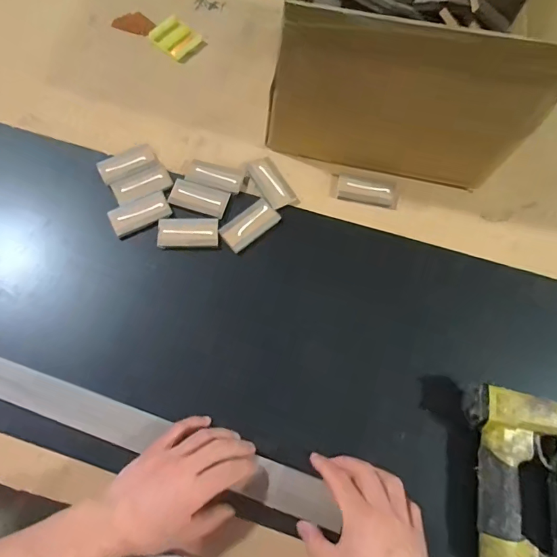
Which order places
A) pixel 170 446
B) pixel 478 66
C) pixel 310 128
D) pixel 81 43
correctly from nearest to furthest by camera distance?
1. pixel 170 446
2. pixel 478 66
3. pixel 310 128
4. pixel 81 43

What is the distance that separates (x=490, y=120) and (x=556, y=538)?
1.474 ft

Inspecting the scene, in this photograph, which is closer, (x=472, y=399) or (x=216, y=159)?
(x=472, y=399)

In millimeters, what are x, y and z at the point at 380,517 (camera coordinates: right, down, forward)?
(87, 206, 402)

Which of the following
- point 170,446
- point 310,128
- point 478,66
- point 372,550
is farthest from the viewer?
point 310,128

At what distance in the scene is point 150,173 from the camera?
1.887 feet

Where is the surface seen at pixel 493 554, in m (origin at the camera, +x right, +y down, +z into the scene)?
(0.209, 0.269, 0.468)

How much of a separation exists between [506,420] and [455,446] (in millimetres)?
63

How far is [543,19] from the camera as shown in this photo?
523 millimetres

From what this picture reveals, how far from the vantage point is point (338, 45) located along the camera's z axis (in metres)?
0.48

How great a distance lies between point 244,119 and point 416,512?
0.71 metres

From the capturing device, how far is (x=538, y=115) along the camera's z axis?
1.584 feet

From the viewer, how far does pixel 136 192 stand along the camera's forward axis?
1.872ft

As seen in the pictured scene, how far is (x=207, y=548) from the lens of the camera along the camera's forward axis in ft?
1.49

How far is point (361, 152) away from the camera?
0.60 m

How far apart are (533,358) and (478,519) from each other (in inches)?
8.45

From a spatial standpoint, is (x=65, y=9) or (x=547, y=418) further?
(x=65, y=9)

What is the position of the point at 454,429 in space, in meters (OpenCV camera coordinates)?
(0.196, 0.167, 0.518)

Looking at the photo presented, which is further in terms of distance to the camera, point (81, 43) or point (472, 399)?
point (81, 43)

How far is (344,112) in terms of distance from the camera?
1.811 feet

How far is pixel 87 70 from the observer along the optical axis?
70.6 centimetres

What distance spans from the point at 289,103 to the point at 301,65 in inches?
2.05

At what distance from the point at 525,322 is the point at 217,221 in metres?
0.43
